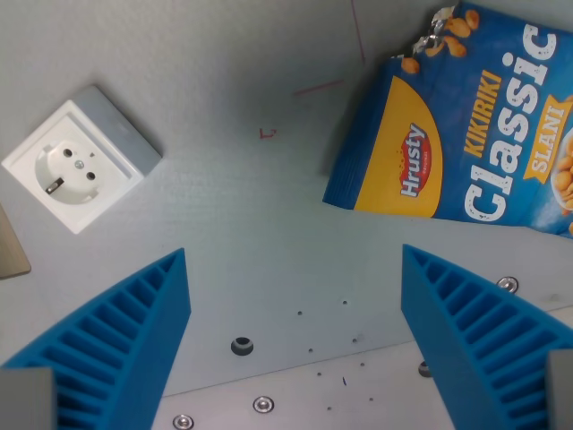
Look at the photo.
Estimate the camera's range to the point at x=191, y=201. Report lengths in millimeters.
357 mm
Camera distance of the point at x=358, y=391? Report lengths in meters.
0.426 m
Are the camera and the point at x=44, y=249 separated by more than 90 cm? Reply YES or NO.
NO
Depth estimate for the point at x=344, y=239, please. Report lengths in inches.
14.6 in
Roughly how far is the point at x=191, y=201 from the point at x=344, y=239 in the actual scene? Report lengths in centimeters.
10.6 cm
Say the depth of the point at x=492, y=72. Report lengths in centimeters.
29.7 cm
